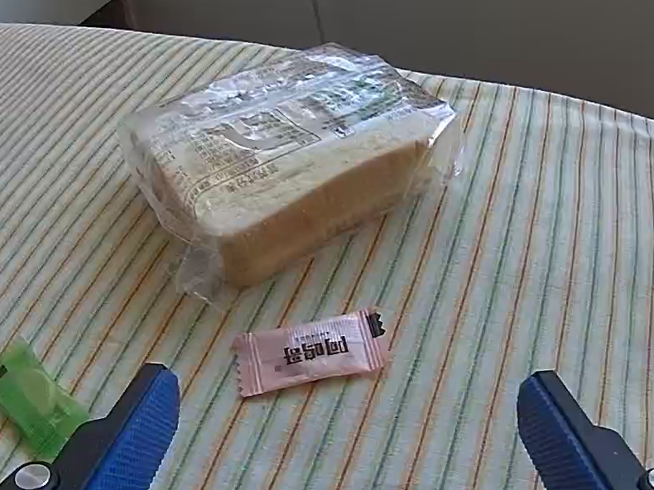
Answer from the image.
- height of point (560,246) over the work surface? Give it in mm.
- Approx. 0 mm
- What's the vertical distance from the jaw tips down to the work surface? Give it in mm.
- Approx. 26 mm
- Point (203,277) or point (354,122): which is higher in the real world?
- Point (354,122)
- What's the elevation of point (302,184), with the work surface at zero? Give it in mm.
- Approx. 33 mm
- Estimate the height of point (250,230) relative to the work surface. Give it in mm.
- Approx. 26 mm
